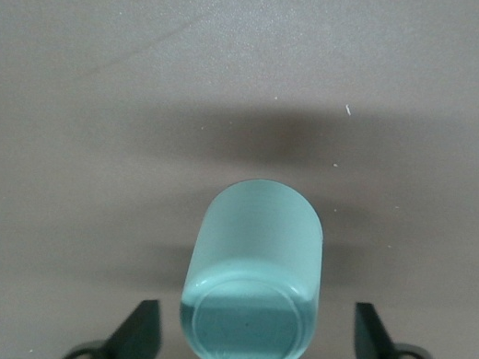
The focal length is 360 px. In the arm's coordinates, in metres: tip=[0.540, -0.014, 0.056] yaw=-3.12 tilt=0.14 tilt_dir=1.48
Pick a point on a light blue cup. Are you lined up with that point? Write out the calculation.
Light blue cup: at (250, 296)
Going straight down, the gripper lands at: (260, 313)
Offset right in the picture: about -0.002 m
Offset up in the picture: about 0.022 m
Picture right, in the arm's axes = (cos(yaw), sin(yaw)) = (cos(-3.12), sin(-3.12)) = (-1.000, -0.022)
Picture up, in the arm's axes = (-sin(yaw), cos(yaw)) = (0.022, -1.000)
Move = offset right * picture right + offset up * picture up = -0.002 * (-1.000, -0.022) + 0.022 * (0.022, -1.000) = (0.002, -0.022) m
Target = tip + move = (0.540, -0.014) + (0.002, -0.022) = (0.542, -0.036) m
Length of the move = sqrt(0.002^2 + (-0.022)^2) = 0.022 m
Lined up (within 0.02 m)? 0.022 >= 0.02, so no
